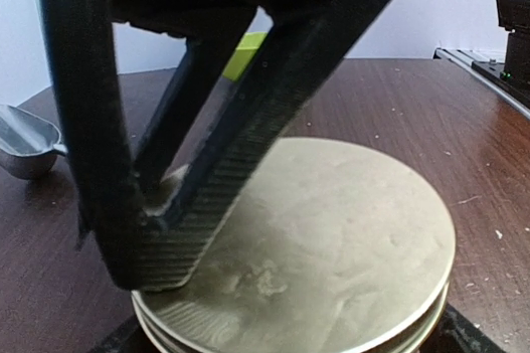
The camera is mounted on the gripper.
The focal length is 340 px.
Q1. When the gripper slides sideways to push the metal scoop at 21,141, which side of the gripper trails, left or right, from the camera's view?
A1. right

Q2. Would the metal scoop at 21,141 need a longer hook than the round gold lid at 330,256 to pull it in to the camera?
A2. yes

Q3. If the round gold lid at 330,256 should be pushed away from the metal scoop at 21,141, do the fingers go on its left or right side in the camera image?
A3. left

Q4. Suppose the image is a map with north at the top. Is the round gold lid at 330,256 north of the metal scoop at 21,141?
A4. no

Q5. If a point cloud filter discards everything nearer than a cutoff distance, which of the metal scoop at 21,141 or the round gold lid at 330,256 could survive while the other is cut?
A5. the metal scoop

